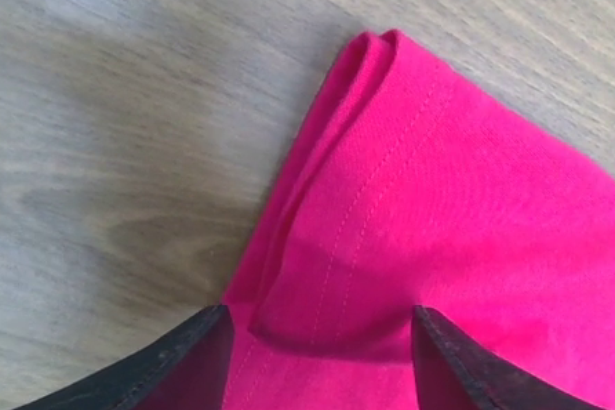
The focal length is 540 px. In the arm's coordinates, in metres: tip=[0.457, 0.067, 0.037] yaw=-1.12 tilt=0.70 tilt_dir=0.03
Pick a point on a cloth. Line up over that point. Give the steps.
Cloth: pixel (418, 193)
Going straight down, the gripper lands at: (310, 304)
Error right in the image: about 0.033 m
Error up in the image: about 0.031 m
Image right, in the arm's axes = (cos(yaw), sin(yaw)) = (cos(-1.12), sin(-1.12)) = (0.436, -0.900)
Image up, in the arm's axes = (-sin(yaw), cos(yaw)) = (0.900, 0.436)
Move = error right * image right + error up * image up = 0.033 * (0.436, -0.900) + 0.031 * (0.900, 0.436) = (0.042, -0.016) m
New position = tip + move = (0.457, 0.067) + (0.042, -0.016) = (0.499, 0.051) m
Length of the move = sqrt(0.042^2 + (-0.016)^2) = 0.045 m
Lined up before moving (within 0.02 m)? 0.045 >= 0.02, so no
